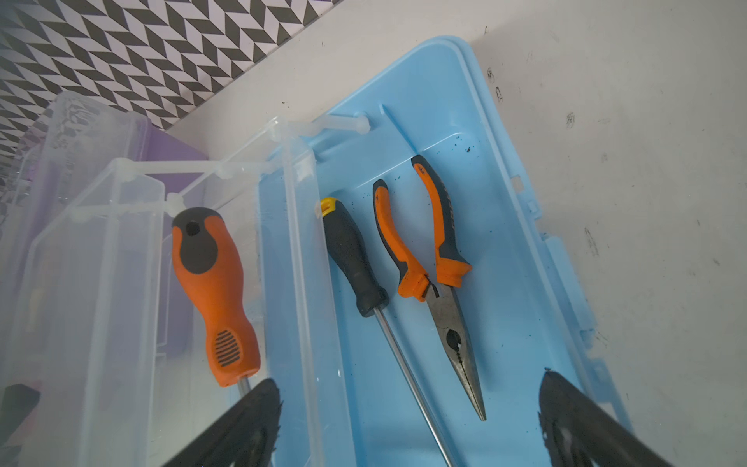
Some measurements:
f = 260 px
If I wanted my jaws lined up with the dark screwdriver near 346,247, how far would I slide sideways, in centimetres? left 3.2
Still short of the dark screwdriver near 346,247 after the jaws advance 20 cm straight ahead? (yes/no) No.
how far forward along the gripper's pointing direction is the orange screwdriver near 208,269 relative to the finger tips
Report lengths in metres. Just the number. 0.055
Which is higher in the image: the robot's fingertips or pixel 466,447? The robot's fingertips.
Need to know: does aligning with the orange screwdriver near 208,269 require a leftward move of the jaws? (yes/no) Yes.
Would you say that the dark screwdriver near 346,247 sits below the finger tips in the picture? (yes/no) No.
